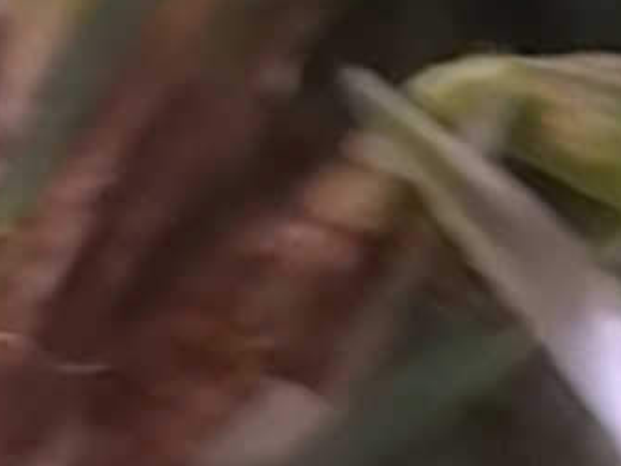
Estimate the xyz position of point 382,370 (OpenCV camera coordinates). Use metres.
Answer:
(0.034, 0.064, 0.697)

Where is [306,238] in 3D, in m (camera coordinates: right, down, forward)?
(-0.002, 0.002, 0.709)

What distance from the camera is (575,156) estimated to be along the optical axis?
688 millimetres

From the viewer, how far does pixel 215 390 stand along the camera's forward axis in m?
0.707

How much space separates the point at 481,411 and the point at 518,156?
12.1 centimetres

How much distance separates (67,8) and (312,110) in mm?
133

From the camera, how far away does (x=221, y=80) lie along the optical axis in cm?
74.4

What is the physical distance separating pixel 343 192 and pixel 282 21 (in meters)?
0.101

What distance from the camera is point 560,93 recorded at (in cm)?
69.5

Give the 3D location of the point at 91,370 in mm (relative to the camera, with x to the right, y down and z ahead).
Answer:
(-103, 64, 709)

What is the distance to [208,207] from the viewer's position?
2.421ft

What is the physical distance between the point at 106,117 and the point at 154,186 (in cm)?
4.1

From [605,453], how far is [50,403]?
0.837ft

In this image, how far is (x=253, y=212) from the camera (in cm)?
74.4

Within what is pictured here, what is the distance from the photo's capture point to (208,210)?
2.419 ft

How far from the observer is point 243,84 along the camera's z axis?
74.4 cm

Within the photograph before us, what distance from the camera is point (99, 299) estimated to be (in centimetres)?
71.6

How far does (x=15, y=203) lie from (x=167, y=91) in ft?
0.302
